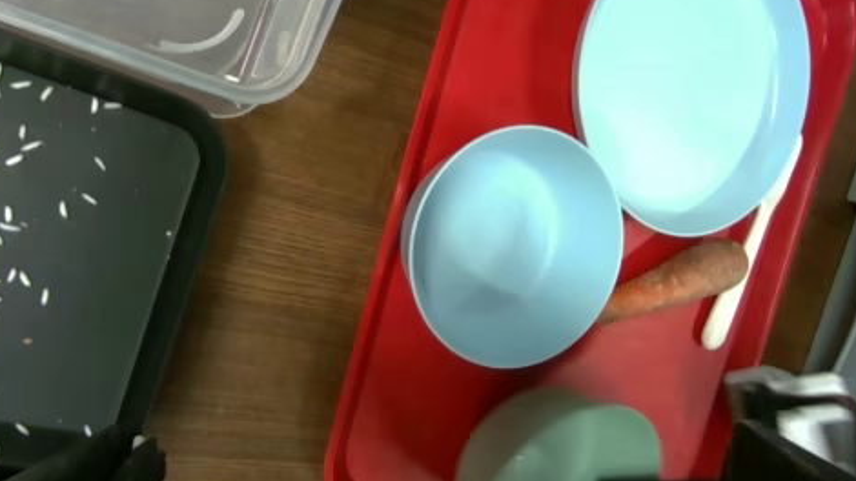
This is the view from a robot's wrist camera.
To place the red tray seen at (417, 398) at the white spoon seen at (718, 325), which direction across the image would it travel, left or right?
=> Right.
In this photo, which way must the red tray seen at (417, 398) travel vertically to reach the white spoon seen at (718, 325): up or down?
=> Up.
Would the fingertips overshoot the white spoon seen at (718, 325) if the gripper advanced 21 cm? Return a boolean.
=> False
